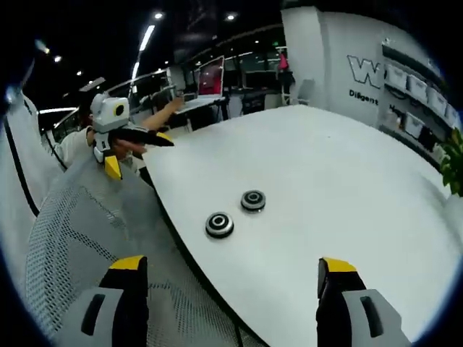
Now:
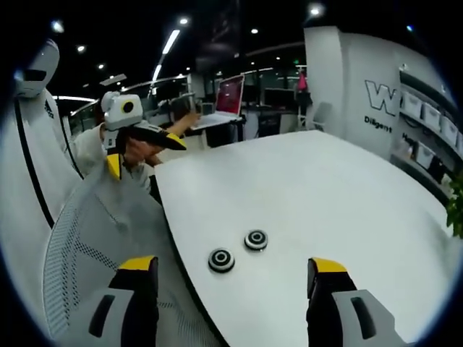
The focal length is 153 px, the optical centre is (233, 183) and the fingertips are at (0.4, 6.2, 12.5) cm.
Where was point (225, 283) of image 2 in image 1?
[225, 248]
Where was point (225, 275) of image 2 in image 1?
[224, 240]
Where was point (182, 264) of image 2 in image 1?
[178, 236]
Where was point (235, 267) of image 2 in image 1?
[234, 230]
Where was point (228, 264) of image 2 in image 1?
[227, 227]
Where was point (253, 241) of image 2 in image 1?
[250, 201]
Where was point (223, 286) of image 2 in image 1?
[223, 253]
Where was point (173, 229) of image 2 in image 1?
[166, 204]
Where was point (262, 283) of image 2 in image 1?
[265, 245]
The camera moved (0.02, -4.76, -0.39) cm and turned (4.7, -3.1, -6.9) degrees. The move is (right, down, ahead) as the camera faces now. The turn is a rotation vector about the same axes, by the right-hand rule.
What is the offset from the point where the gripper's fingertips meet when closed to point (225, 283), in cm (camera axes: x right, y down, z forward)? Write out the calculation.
Match in image 1: (225, 248)
Lens distortion: too large to triangulate
Depth ~ 20.8 cm
Right of the camera ~ -1.3 cm
Down from the camera ~ 16.0 cm
Offset = (right, down, depth) - fingertips = (-1.3, 16.0, 20.8) - (0.4, 6.2, 12.5) = (-1.7, 9.8, 8.3) cm
If I closed now, would that point be between the fingertips? no
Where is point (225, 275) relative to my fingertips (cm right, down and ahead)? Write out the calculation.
Match in image 1: (224, 240)
Lens distortion: too large to triangulate
Depth ~ 21.9 cm
Right of the camera ~ -1.3 cm
Down from the camera ~ 15.3 cm
Offset = (right, down, depth) - fingertips = (-1.3, 15.3, 21.9) - (0.4, 6.2, 12.5) = (-1.7, 9.1, 9.4) cm
If I closed now, would that point be between the fingertips? no
